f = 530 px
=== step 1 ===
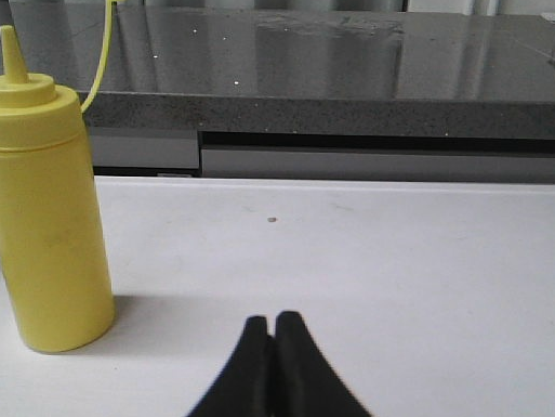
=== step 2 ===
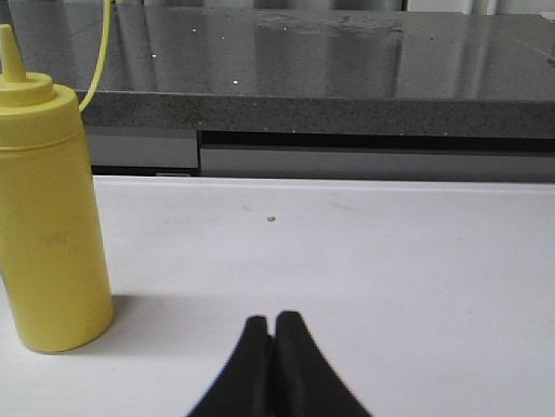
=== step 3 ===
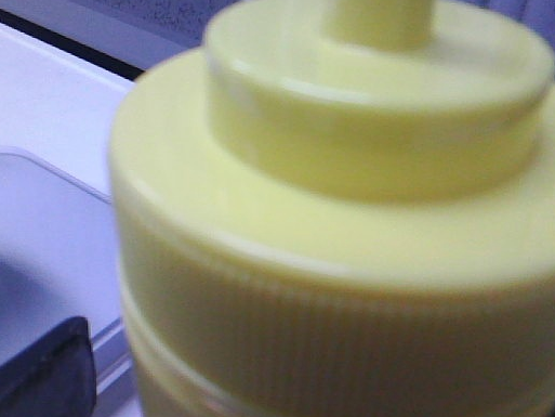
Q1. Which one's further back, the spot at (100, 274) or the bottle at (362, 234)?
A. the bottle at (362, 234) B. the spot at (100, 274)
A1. B

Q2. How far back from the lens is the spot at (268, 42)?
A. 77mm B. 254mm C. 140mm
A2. A

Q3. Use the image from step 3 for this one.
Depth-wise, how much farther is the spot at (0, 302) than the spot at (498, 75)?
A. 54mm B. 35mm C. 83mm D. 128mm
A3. D

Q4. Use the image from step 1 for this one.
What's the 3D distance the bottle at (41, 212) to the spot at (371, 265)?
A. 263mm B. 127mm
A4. A

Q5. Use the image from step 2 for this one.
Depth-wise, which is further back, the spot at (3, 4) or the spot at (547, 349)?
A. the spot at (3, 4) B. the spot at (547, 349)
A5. A

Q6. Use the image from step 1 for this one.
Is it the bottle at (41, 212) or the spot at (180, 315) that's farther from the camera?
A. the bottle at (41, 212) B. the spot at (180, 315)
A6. B

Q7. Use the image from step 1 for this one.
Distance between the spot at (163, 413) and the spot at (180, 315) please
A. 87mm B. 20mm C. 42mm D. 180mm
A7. A

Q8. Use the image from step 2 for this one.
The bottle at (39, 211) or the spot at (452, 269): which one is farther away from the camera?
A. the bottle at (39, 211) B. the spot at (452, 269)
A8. B

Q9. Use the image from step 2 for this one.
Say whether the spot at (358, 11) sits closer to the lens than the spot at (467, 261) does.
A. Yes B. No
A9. B

